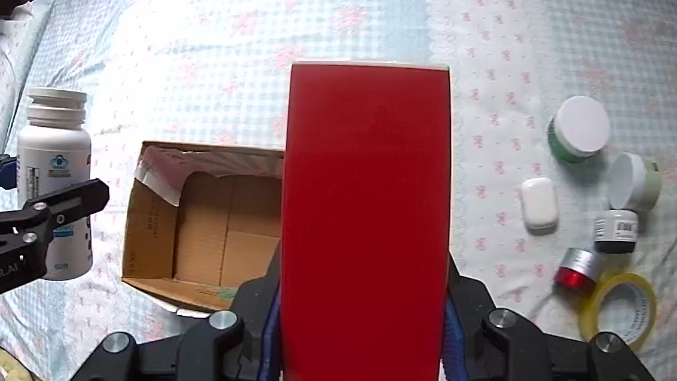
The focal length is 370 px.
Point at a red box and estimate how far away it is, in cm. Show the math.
Location: (364, 243)
Edge pixels: (282, 250), (448, 253)
Apparent size = √((448 − 282)² + (253 − 250)²) = 166 px
Real size ≈ 4.0 cm
Depth = focal length × real size / apparent size = 370 × 4.0 / 166 = 8.9 cm
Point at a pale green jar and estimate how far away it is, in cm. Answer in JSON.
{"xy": [637, 182], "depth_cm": 31.7}
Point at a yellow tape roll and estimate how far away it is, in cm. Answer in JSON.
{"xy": [618, 310], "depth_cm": 33.3}
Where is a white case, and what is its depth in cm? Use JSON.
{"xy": [537, 204], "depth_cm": 38.1}
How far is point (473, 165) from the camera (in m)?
0.42
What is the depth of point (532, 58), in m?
0.44
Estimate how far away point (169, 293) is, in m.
0.34
